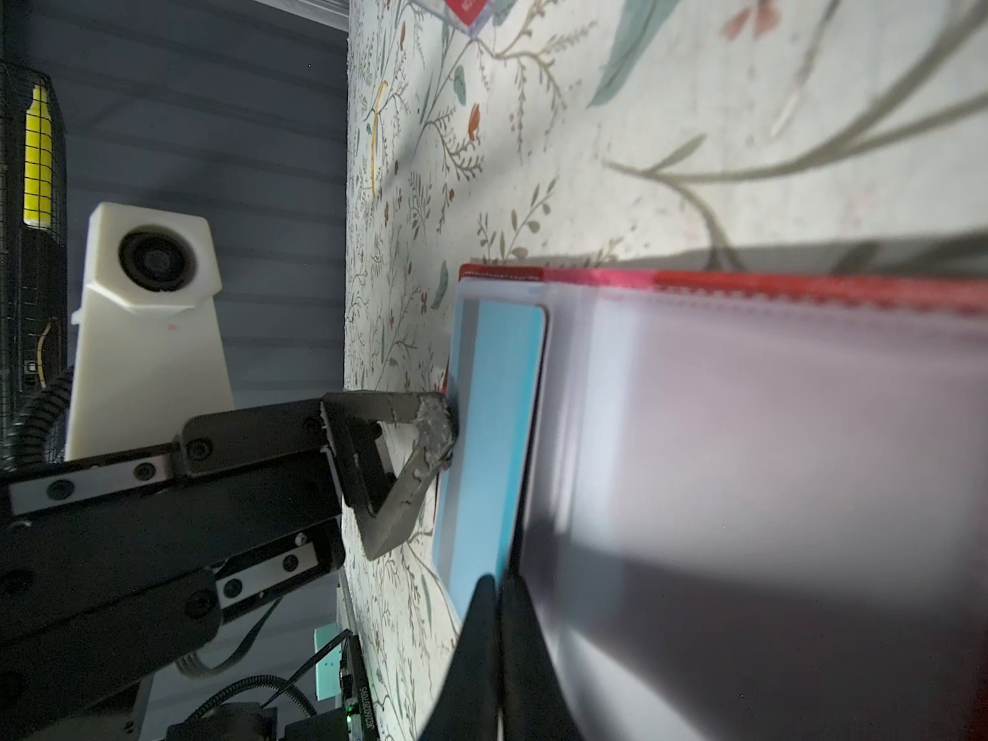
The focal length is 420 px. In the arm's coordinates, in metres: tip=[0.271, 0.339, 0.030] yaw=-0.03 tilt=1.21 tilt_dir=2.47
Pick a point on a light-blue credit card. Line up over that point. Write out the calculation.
Light-blue credit card: pixel (496, 412)
Spot straight below the gripper: (539, 590)
Offset right in the picture ≈ -0.016 m
Offset up in the picture ≈ 0.040 m
Picture right, in the arm's axes = (cos(yaw), sin(yaw)) = (cos(-0.03), sin(-0.03)) = (1.000, -0.030)
Picture up, in the arm's axes = (-sin(yaw), cos(yaw)) = (0.030, 1.000)
Move = offset right × picture right + offset up × picture up = -0.016 × (1.000, -0.030) + 0.040 × (0.030, 1.000) = (-0.015, 0.040) m
Target = tip + move = (0.271, 0.339) + (-0.015, 0.040) = (0.256, 0.379) m
Length of the move = √((-0.015)² + 0.040²) = 0.043 m
Lined up before moving (within 0.02 m)? 0.043 ≥ 0.02, so no
